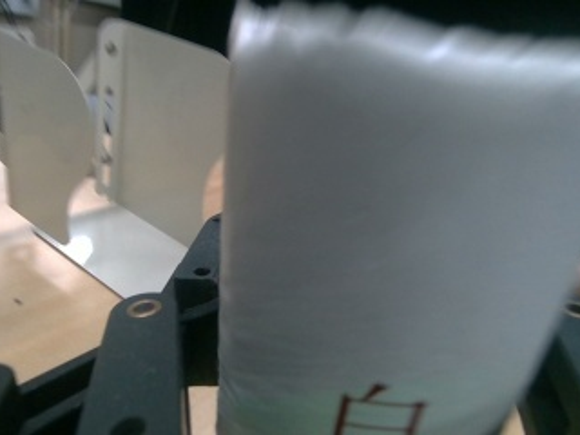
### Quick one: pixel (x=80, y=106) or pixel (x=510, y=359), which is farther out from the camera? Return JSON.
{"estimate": "pixel (x=80, y=106)"}

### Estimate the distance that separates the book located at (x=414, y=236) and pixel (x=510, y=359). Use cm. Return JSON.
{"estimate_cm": 2.8}

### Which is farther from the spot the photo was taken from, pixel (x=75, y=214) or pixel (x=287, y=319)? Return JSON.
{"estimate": "pixel (x=75, y=214)"}

